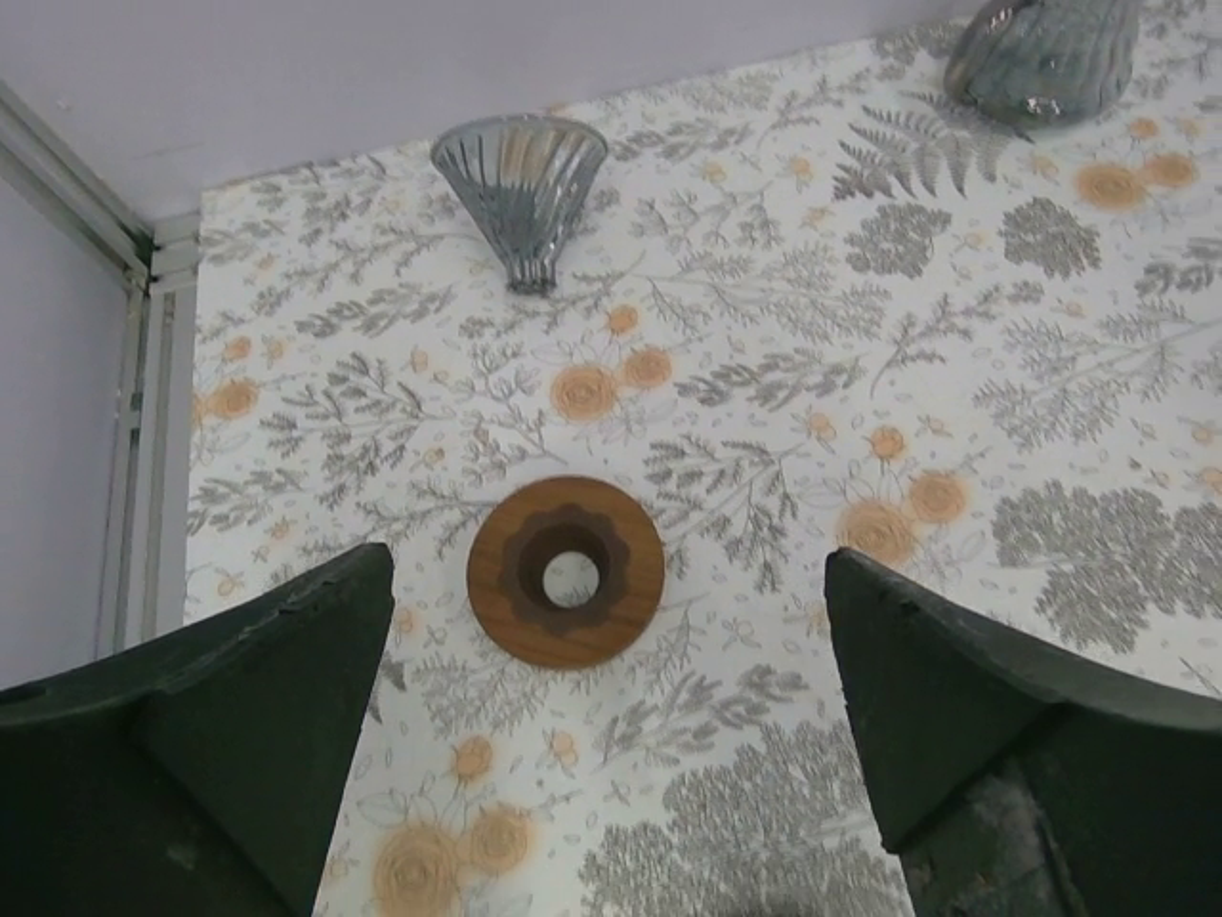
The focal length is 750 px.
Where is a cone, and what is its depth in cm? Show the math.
Pixel: (520, 170)
Edges: (433, 161), (575, 218)
Apparent size = sqrt((575 - 433)^2 + (218 - 161)^2) = 153 px
True size: about 9.2 cm
Depth = focal length * true size / apparent size = 750 * 9.2 / 153 = 45.1 cm
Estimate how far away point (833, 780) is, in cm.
34.5
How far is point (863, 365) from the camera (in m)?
0.433
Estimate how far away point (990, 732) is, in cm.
8.3
